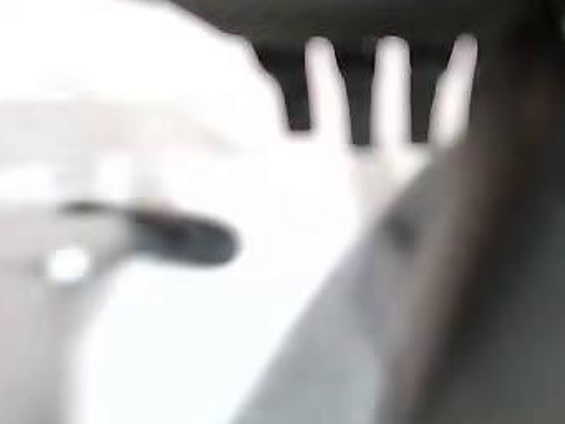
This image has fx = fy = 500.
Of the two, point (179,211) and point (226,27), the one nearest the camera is point (226,27).
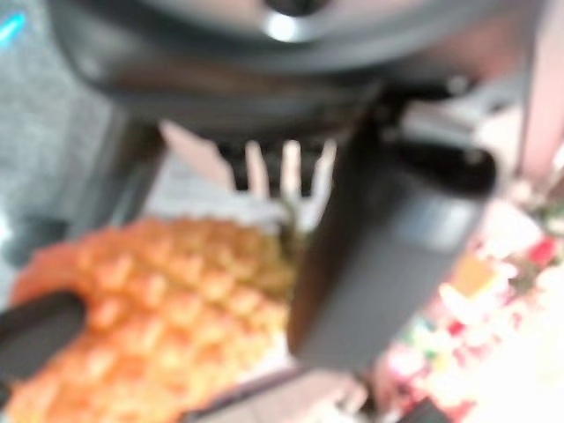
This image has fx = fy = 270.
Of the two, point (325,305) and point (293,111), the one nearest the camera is point (293,111).
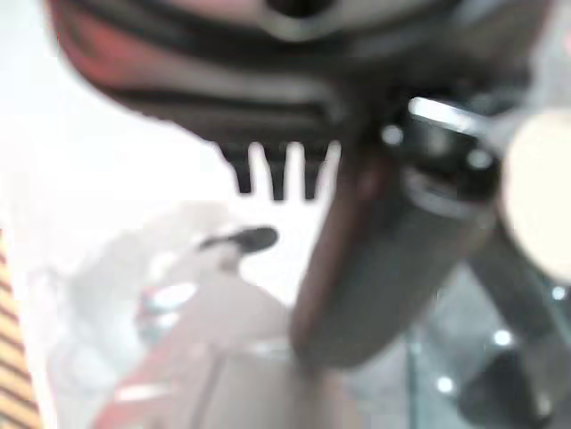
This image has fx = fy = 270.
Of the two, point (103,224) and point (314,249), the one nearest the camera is point (314,249).
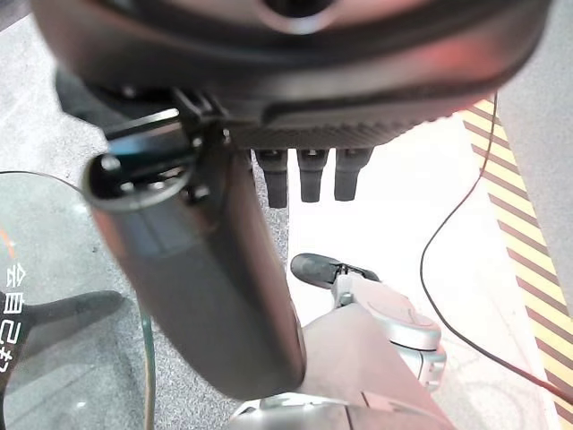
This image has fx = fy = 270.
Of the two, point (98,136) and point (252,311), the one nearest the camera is point (252,311).
